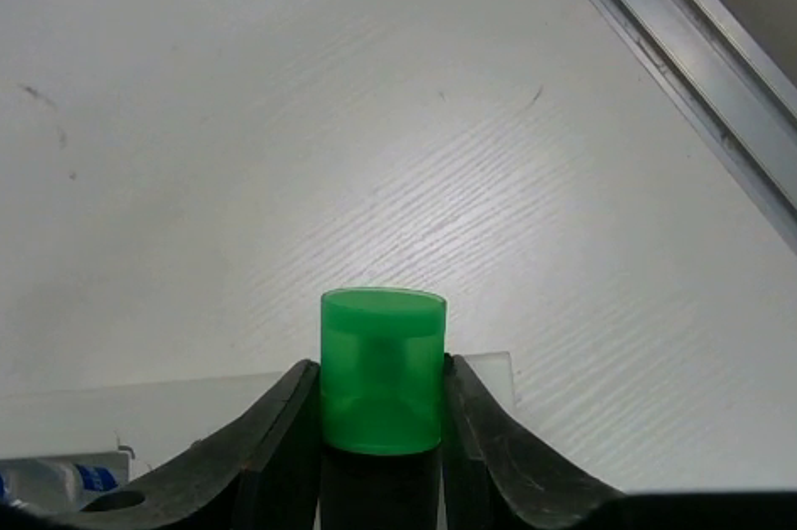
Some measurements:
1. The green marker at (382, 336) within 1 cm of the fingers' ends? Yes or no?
No.
